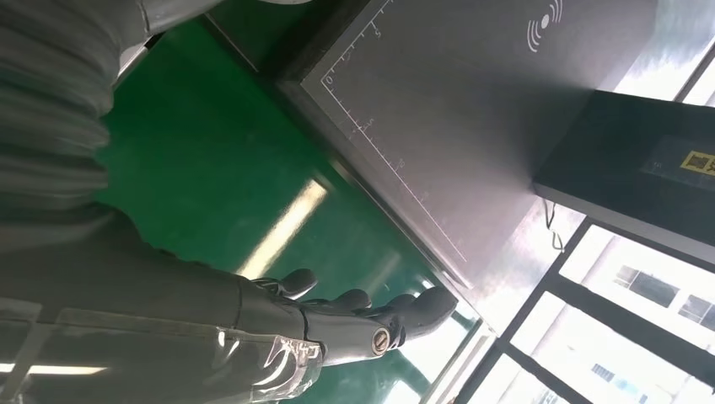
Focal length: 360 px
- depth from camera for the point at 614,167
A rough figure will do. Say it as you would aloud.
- Thirty-two centimetres.
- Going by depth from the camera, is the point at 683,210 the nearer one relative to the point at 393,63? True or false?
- False.
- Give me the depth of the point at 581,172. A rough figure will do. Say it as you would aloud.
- Thirty-three centimetres.
